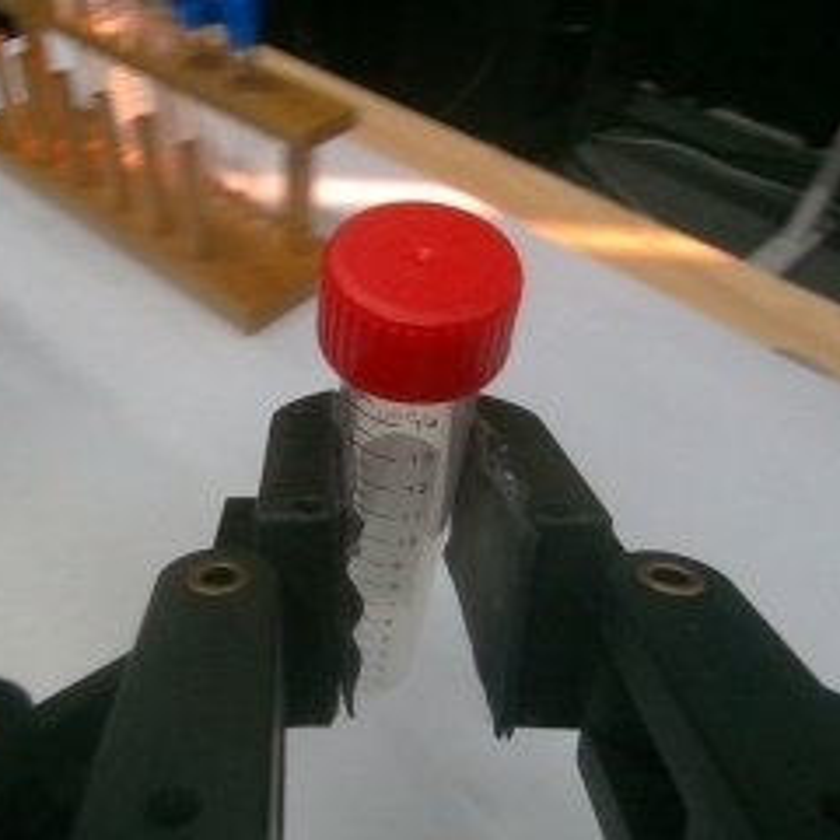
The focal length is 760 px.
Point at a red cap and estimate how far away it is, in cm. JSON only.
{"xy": [421, 267], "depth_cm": 6.4}
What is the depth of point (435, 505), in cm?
8.8
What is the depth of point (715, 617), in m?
0.06
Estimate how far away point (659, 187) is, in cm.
172.9
